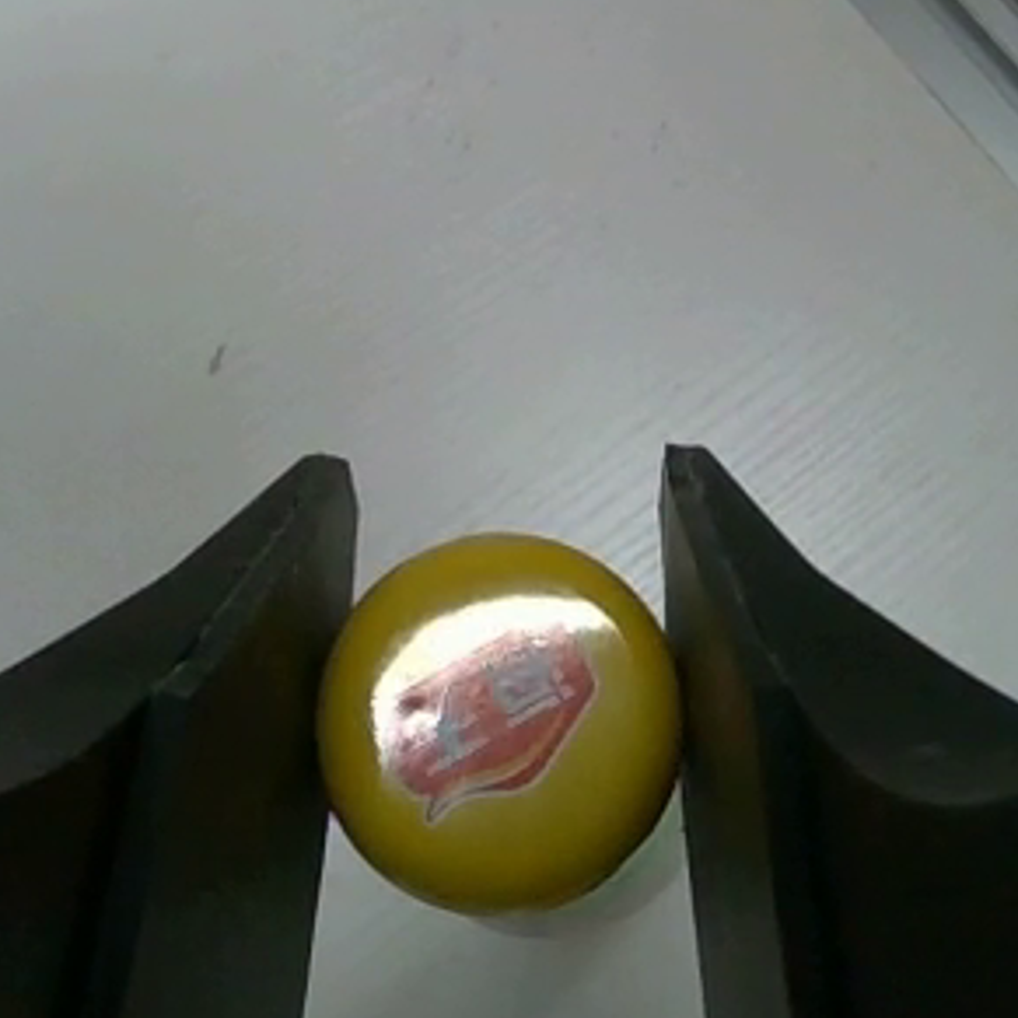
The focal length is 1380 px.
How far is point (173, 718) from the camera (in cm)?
8.0
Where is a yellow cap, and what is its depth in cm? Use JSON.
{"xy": [498, 715], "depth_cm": 11.4}
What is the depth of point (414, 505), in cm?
32.0
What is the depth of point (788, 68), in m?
0.356
